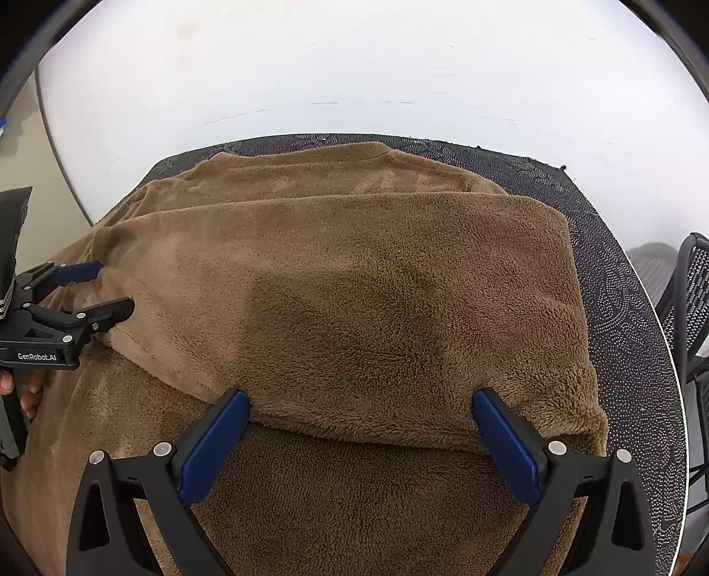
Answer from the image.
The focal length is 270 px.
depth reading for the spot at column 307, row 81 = 34.0 cm
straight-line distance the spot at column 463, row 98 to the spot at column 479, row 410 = 48.8 cm
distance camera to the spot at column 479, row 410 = 9.3 cm
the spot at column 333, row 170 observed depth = 26.3 cm
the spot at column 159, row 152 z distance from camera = 44.2 cm
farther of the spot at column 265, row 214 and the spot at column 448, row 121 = the spot at column 448, row 121
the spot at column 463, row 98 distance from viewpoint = 33.6 cm
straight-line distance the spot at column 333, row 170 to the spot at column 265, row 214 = 13.7 cm
